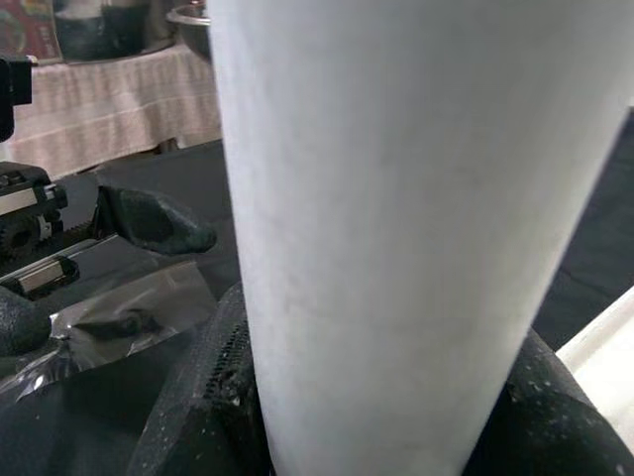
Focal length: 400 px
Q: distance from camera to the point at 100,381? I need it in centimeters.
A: 23.6 cm
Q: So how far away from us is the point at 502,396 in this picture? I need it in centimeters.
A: 6.1 cm
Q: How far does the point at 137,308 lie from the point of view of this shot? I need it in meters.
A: 0.273 m
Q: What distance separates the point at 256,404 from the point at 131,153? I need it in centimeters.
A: 75.3 cm
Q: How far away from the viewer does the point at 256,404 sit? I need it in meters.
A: 0.061 m
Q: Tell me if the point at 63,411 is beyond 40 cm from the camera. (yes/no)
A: no
